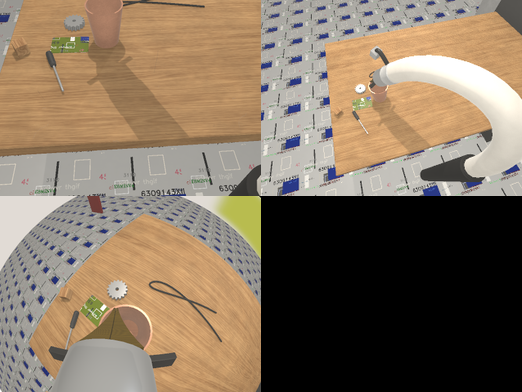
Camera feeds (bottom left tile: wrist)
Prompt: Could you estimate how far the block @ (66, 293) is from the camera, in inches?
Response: Depth: 9.3 in.

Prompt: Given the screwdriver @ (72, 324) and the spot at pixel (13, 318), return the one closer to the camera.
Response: The screwdriver @ (72, 324).

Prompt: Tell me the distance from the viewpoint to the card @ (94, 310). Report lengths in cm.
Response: Looks like 24.9 cm.

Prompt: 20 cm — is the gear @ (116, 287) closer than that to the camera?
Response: No.

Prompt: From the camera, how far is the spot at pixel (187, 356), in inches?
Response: Approximately 8.2 in.

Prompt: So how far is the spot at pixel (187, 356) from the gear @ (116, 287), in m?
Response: It's about 0.253 m.

